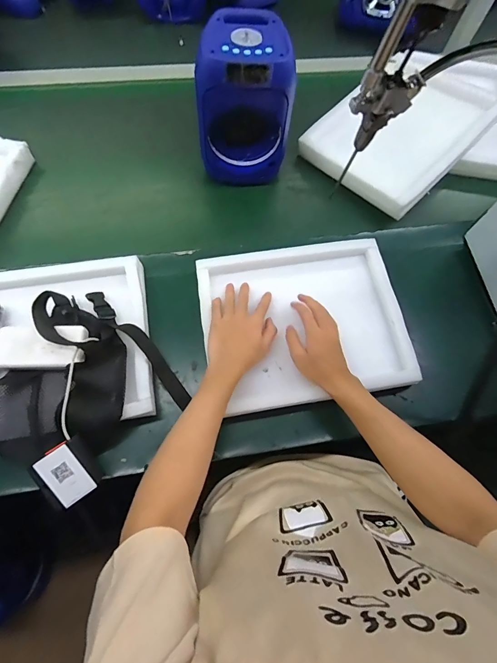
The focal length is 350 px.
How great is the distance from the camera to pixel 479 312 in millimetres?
700

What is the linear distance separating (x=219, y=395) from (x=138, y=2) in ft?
3.609

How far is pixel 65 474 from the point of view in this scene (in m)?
0.509

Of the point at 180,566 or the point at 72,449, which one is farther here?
the point at 72,449

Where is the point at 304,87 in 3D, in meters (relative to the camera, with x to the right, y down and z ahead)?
(0.121, -0.529, 0.765)

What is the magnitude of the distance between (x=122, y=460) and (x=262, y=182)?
2.105 feet

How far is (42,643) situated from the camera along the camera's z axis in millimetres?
1055

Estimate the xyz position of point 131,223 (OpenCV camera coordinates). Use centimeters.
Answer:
(-28.4, -26.1, 85.2)

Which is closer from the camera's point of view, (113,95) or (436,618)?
(436,618)

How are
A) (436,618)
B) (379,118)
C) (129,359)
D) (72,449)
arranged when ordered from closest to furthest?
(436,618), (379,118), (72,449), (129,359)

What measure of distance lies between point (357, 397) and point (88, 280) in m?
0.502

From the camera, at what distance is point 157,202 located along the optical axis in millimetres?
850

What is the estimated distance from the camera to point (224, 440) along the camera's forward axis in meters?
0.578

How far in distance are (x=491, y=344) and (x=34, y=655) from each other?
58.41 inches

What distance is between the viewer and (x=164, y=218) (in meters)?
0.861

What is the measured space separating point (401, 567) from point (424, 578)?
2.5 centimetres

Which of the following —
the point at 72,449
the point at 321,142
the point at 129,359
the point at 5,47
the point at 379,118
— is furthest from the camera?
the point at 5,47

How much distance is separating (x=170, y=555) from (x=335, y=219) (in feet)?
2.428

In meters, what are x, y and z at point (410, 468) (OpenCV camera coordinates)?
(0.216, 0.182, 0.470)

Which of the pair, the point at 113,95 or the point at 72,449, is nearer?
the point at 72,449

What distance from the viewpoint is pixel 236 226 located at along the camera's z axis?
864mm

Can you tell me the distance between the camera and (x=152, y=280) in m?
0.654

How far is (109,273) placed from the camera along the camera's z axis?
637mm
